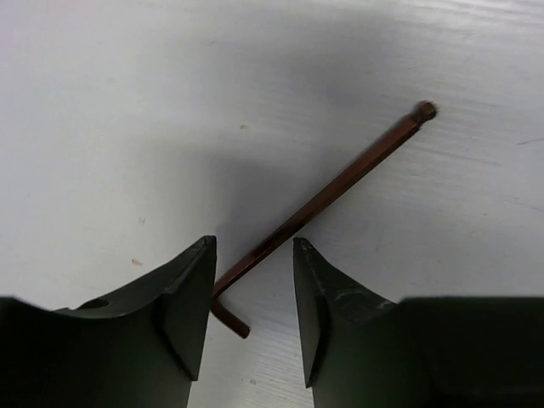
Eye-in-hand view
Prompt: How far from the camera would you say the spot at pixel (220, 331) is?
(A) 0.068 metres
(B) 0.114 metres
(C) 0.192 metres
Response: C

Prompt: How far does the camera sit from the spot at pixel (350, 155)?
(A) 0.225 metres
(B) 0.125 metres
Response: B

Prompt: What's the distance from my viewpoint to the spot at pixel (289, 292)?
(A) 0.093 metres
(B) 0.029 metres
(C) 0.052 metres
(D) 0.165 metres
Response: D

Prompt: Pick the farther one: the spot at pixel (166, 70) or the spot at pixel (435, 25).
(A) the spot at pixel (435, 25)
(B) the spot at pixel (166, 70)
Response: B

Prompt: Camera distance of the spot at pixel (458, 138)?
(A) 0.113 metres
(B) 0.246 metres
Response: A

Prompt: Work out how far the spot at pixel (458, 138) is from the spot at pixel (289, 292).
(A) 0.033 metres
(B) 0.100 metres
(C) 0.019 metres
(D) 0.058 metres
Response: B

Prompt: Guess how far the spot at pixel (304, 137) is from the lens.
(A) 0.520 metres
(B) 0.202 metres
(C) 0.324 metres
(D) 0.126 metres
Response: D

Prompt: How far apart, point to point, are the spot at pixel (304, 137) and the spot at pixel (220, 331)?
(A) 0.125 metres
(B) 0.079 metres
Response: A

